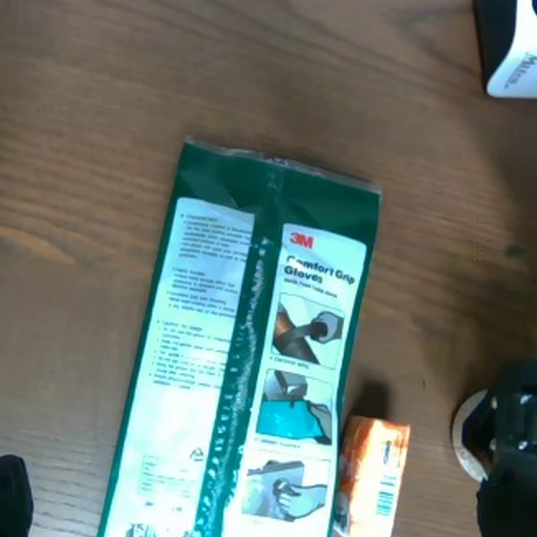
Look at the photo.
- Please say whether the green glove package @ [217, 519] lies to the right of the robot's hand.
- no
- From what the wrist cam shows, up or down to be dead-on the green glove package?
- down
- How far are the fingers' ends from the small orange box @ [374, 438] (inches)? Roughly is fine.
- 10 inches
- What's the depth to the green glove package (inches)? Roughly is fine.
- 12 inches
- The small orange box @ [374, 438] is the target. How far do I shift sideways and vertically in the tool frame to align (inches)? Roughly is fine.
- 3 inches to the right, 6 inches down
